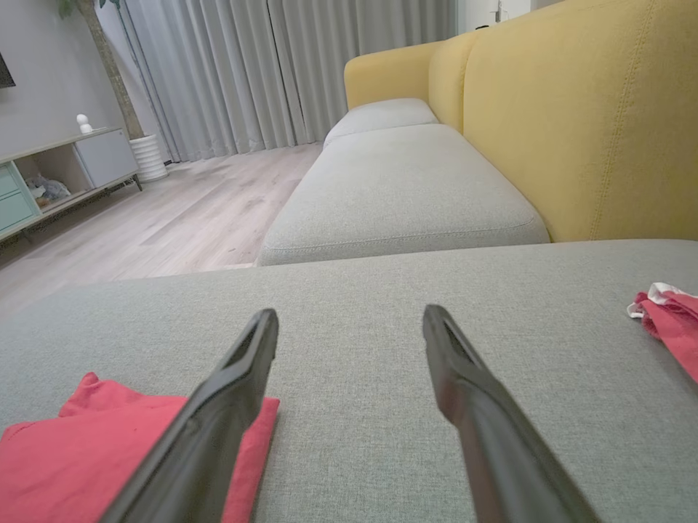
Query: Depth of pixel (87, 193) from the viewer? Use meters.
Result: 2.431 m.
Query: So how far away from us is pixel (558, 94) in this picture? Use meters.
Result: 0.650 m.
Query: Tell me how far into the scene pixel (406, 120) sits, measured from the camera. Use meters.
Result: 1.794 m.
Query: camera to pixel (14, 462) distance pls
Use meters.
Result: 0.228 m.
